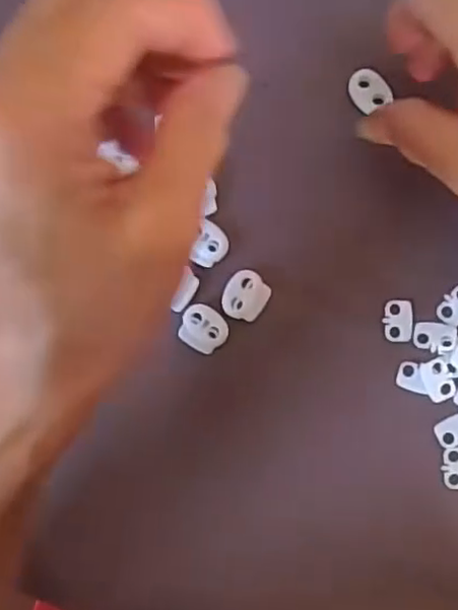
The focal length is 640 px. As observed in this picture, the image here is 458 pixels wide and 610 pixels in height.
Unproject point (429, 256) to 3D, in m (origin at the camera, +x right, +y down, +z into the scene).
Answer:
(0.089, -0.022, 0.285)

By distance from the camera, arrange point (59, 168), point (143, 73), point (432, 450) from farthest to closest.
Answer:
point (432, 450), point (143, 73), point (59, 168)

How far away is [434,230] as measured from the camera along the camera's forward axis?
0.285 m

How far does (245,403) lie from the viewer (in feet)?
0.966

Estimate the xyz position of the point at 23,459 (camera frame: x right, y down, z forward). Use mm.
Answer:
(-58, 44, 182)

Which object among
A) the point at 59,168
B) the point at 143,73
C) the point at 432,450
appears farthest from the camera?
the point at 432,450

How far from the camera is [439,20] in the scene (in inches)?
8.99

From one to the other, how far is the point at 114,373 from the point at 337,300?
140 mm

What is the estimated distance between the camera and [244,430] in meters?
0.294

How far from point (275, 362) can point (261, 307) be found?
2.6cm

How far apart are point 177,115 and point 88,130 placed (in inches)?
1.06

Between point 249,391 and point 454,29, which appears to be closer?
point 454,29

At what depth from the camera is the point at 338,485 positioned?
0.942ft

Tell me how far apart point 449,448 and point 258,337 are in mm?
98

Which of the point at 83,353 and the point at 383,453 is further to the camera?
the point at 383,453

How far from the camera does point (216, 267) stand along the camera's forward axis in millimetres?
299

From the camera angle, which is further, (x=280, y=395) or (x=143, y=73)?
(x=280, y=395)

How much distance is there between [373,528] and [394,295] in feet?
0.344

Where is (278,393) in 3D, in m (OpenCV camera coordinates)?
(0.023, 0.041, 0.294)

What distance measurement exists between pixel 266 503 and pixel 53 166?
0.190 meters

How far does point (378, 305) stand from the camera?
0.286 m

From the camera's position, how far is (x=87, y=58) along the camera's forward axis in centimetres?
16.4

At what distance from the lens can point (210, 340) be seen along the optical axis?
295 millimetres
